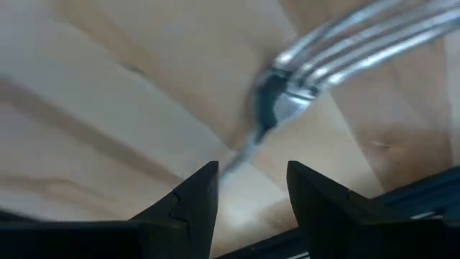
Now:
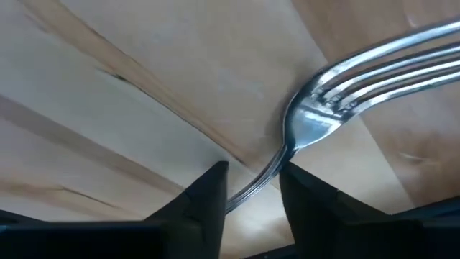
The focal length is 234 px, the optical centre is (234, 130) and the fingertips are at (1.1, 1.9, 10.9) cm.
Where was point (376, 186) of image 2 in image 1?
[350, 171]
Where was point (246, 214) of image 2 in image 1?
[233, 202]
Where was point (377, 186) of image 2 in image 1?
[352, 171]
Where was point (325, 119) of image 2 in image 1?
[294, 97]
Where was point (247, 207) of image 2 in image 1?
[234, 195]
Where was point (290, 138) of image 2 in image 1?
[262, 118]
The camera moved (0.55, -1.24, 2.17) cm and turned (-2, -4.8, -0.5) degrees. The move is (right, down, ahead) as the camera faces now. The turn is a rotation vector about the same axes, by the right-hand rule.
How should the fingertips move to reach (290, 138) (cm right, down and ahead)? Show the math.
In image 1: (262, 118)
Lens distortion: small
Corrected for the turn = (262, 118) rotated by (2, 4.8, 0.5) degrees = (282, 110)
Disparity in y = 110 − 138 = -28 px
Pixels from centre = 110 − 130 = -20 px
Depth = (focal length × move down − pixels from centre × move ahead) / disparity = (234 × (-1.24) − (-20) × 2.17) / (-28) = (-290.16 − (-43.4)) / (-28) = -246.76 / (-28) = 8.8 cm
Right of the camera = (x − centre x) × depth / focal length = (290 − 234) × 8.8 / 234 = 2.1 cm
Down from the camera = (y − centre y) × depth / focal length = (138 − 130) × 8.8 / 234 = 0.3 cm
Offset = (right, down, depth) − fingertips = (2.1, 0.3, 8.8) − (1.1, 1.9, 10.9) = (1.0, -1.6, -2.1) cm
Would the fingertips close on that exact spot? no
